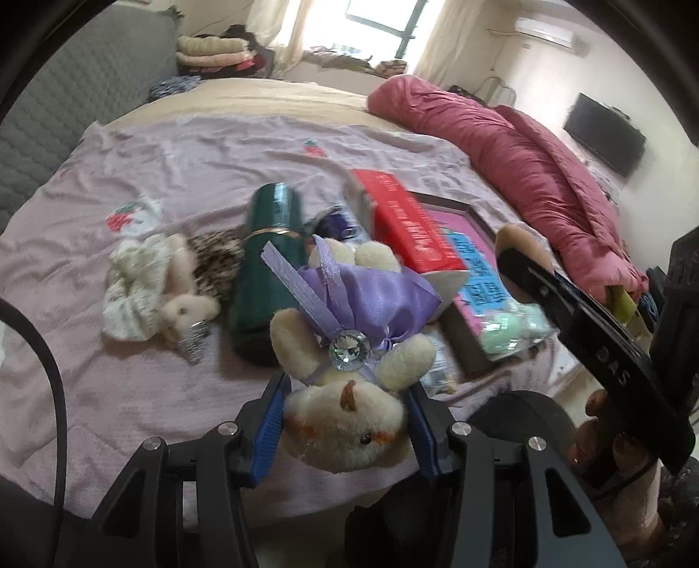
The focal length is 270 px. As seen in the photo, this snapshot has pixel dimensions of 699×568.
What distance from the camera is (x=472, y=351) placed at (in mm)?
259

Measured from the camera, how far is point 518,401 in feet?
0.794

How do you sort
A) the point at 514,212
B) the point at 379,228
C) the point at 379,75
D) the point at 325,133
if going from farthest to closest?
the point at 379,75 > the point at 514,212 > the point at 325,133 > the point at 379,228

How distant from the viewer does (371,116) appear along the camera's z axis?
3.170 feet

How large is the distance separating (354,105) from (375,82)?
1920 mm

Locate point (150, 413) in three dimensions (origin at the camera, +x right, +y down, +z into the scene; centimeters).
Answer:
(-15.0, 8.4, 15.3)

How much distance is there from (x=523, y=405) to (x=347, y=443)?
250 mm

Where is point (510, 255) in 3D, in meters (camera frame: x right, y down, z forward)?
(0.097, -0.029, 0.135)

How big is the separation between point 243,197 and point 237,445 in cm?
35.9

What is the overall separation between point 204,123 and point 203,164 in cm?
22.9

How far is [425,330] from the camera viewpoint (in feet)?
0.934

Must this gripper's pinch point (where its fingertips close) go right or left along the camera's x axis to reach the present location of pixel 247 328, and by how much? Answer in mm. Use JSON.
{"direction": "left", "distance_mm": 67}

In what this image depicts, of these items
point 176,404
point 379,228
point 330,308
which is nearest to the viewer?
point 330,308

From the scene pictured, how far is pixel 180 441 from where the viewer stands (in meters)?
0.153

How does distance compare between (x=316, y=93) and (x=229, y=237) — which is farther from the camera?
(x=316, y=93)

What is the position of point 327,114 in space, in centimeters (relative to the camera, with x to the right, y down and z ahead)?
(-6.7, -68.7, 79.1)

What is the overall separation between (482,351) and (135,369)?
12.71 inches

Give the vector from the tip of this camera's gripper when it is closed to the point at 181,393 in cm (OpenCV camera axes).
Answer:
(-12.7, 3.4, 4.1)

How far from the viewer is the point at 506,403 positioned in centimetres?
24.8

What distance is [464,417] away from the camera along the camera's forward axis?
0.819 feet

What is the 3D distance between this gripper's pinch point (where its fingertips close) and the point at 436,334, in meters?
0.188

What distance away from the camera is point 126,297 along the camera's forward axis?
0.171m

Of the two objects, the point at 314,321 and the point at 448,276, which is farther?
the point at 448,276

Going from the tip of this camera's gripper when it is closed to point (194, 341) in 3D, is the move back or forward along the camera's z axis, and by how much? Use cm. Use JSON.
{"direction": "forward", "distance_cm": 5.6}

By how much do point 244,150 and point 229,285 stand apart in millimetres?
379

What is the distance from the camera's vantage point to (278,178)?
0.402 meters

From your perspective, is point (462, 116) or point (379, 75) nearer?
point (462, 116)
